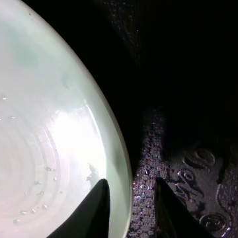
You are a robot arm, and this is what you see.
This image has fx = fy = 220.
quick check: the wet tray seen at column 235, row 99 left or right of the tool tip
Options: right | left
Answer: right
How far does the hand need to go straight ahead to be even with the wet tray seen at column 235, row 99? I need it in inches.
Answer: 0.5 inches.
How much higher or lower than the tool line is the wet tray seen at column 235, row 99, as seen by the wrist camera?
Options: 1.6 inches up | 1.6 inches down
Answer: 1.6 inches up
